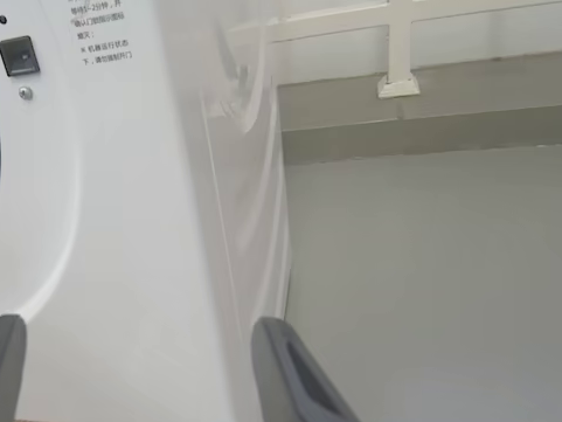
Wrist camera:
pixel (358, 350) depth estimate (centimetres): 74.1
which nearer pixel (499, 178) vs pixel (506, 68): pixel (499, 178)
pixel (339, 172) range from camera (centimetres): 115.5
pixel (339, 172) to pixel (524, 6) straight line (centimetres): 42.5
